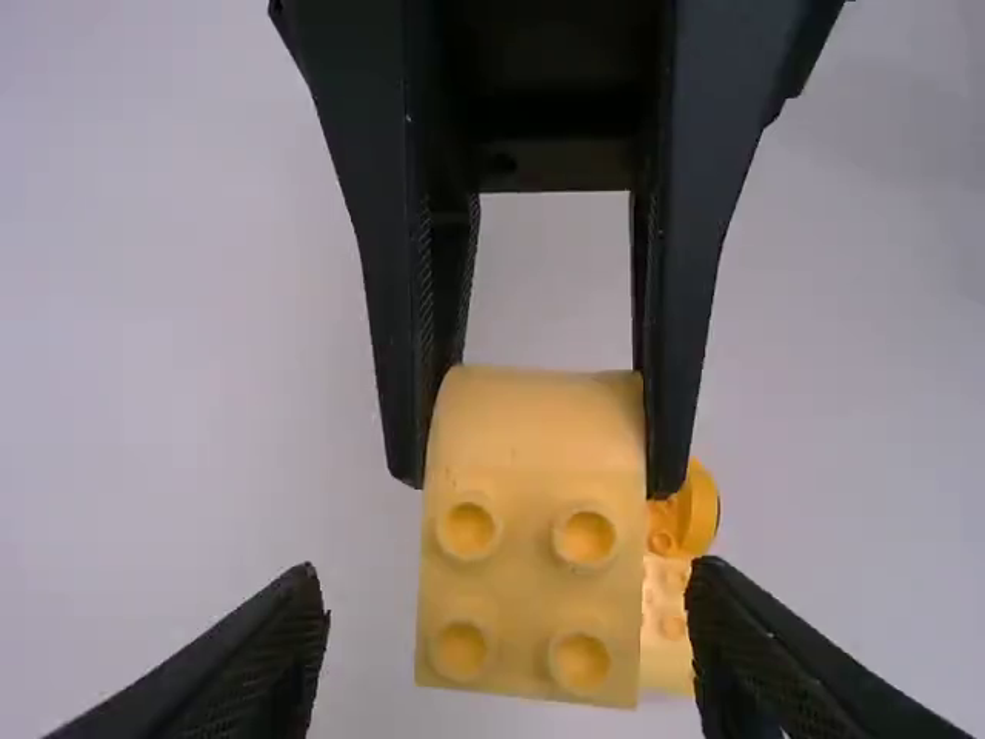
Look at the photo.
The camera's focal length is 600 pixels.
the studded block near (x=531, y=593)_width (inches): 1.2
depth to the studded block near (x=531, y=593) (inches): 3.3
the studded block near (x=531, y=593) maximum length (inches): 1.9
